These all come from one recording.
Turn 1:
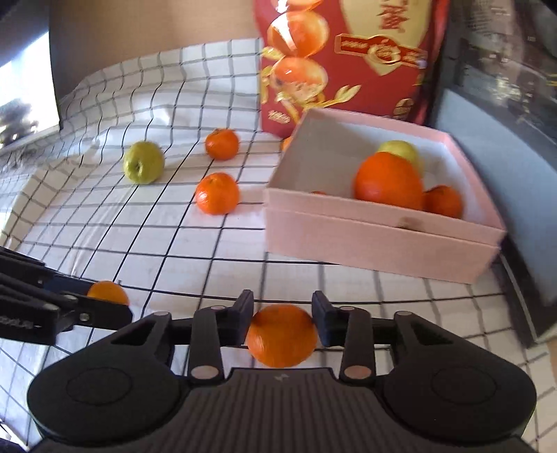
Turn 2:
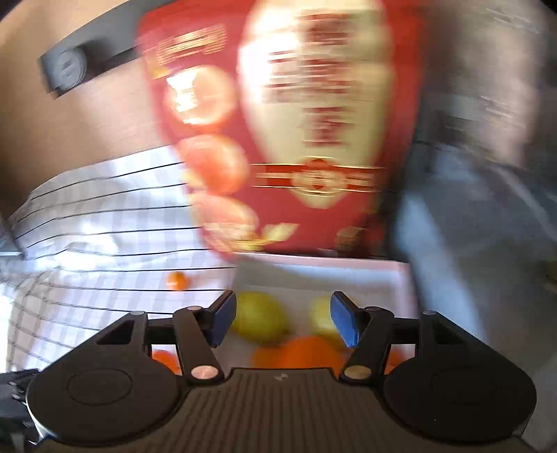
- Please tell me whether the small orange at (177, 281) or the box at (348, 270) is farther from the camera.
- The small orange.
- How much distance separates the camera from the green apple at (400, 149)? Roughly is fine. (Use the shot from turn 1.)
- 25 centimetres.
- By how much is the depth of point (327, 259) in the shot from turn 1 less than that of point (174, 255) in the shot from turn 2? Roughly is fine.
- 18 centimetres.
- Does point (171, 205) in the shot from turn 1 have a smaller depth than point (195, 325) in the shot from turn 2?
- Nope.
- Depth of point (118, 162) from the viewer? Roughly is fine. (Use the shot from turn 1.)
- 37 centimetres.
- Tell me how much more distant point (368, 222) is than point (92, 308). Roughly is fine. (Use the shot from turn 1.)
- 7 centimetres.
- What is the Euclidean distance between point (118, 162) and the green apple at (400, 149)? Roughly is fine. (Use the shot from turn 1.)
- 43 centimetres.
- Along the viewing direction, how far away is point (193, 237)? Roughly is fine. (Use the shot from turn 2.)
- 39 centimetres.
